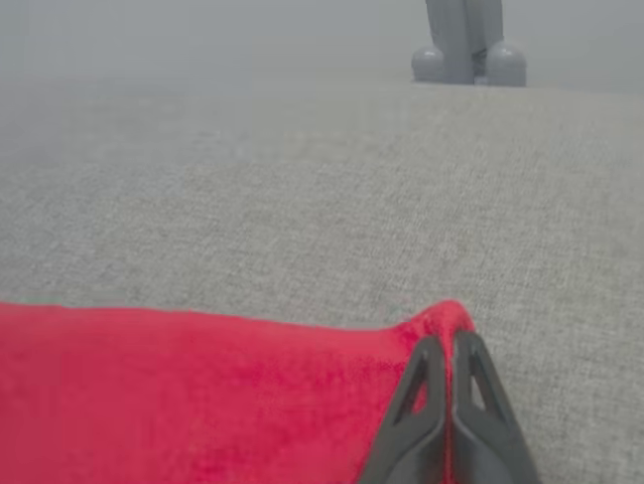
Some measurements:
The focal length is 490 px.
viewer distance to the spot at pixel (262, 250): 0.186 meters
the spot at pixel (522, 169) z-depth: 0.176 meters
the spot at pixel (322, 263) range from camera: 0.170 meters
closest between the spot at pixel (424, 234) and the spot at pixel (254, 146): The spot at pixel (424, 234)
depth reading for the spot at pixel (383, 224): 0.175 meters
